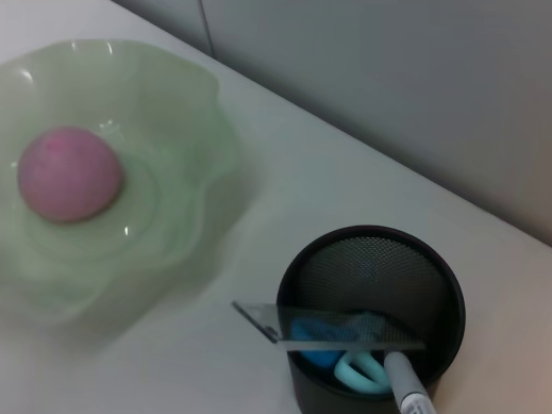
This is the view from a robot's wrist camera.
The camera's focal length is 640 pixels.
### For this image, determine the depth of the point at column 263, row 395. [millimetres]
About 372 millimetres

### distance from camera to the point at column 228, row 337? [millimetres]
About 393 millimetres

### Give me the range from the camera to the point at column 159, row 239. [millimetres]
About 436 millimetres

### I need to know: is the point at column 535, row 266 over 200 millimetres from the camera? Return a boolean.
True

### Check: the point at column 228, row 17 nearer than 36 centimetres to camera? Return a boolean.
False

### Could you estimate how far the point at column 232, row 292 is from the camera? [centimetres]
About 40.9 centimetres

